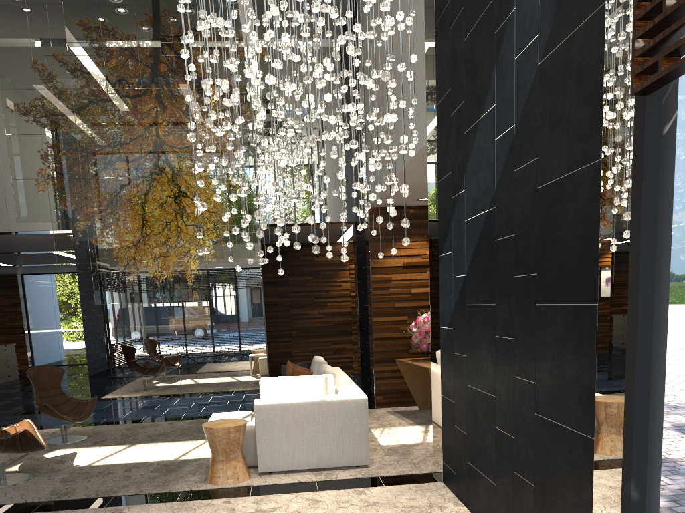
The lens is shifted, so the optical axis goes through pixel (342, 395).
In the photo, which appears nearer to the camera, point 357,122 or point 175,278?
point 357,122

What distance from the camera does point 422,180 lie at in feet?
20.4

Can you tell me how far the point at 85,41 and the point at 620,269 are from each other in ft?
26.7

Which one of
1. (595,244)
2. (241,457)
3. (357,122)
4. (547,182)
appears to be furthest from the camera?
(241,457)

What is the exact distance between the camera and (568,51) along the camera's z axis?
2.43 meters

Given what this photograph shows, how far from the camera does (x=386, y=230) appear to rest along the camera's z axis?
7.92m

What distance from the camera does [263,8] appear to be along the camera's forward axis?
25.4 ft

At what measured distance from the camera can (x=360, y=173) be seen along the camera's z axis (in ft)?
12.2

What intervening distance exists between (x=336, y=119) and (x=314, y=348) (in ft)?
31.8

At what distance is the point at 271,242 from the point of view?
1156 cm

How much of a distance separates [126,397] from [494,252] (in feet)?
24.0

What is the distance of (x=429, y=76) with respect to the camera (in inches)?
178

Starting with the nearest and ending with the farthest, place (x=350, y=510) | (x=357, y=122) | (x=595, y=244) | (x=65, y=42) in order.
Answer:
(x=595, y=244)
(x=357, y=122)
(x=350, y=510)
(x=65, y=42)

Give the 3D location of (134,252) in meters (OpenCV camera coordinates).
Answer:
(-2.90, -1.98, 8.04)

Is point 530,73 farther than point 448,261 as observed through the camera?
No

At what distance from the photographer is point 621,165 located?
2113 mm

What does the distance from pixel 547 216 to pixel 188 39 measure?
6.35 ft

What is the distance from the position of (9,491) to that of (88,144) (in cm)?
503

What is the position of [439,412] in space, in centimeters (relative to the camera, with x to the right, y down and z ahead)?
(81, 15, 480)

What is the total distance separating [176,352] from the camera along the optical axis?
9206 millimetres

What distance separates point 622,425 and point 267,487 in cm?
327

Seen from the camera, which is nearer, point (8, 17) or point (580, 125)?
point (580, 125)

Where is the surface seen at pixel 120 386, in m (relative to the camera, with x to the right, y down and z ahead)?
(-3.53, -0.13, 9.19)
